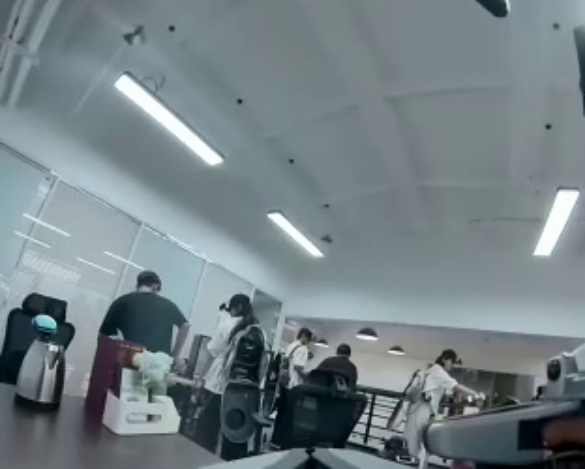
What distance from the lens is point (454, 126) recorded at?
2.868 metres

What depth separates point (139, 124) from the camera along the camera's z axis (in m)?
3.428

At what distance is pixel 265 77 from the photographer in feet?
10.070

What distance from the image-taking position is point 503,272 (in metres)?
3.769

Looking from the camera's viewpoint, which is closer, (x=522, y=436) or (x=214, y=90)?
(x=522, y=436)

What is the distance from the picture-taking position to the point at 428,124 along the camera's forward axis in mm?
2982

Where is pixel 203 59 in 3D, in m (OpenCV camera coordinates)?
(-0.943, -1.914, 2.935)

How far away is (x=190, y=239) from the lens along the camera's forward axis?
3974mm

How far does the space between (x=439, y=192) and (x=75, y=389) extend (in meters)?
5.078

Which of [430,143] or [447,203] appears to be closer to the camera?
[430,143]

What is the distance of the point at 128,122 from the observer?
3315 mm

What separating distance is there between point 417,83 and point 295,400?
299.8 centimetres

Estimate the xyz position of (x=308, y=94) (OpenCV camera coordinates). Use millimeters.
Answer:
(161, -1554, 3143)

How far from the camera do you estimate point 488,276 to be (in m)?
3.876

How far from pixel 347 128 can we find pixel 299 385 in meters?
2.959

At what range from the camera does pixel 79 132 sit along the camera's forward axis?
2848mm

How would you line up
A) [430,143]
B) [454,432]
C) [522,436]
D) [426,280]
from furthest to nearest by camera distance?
[426,280] > [430,143] > [454,432] > [522,436]

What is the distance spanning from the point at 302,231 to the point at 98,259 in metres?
2.553

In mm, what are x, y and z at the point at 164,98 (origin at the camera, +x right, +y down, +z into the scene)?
(-1435, -1591, 3119)

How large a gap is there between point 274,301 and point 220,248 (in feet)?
5.305

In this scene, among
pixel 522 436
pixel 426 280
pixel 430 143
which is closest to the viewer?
pixel 522 436

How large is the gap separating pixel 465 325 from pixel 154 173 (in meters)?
4.912

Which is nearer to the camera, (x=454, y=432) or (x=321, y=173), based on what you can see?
(x=454, y=432)
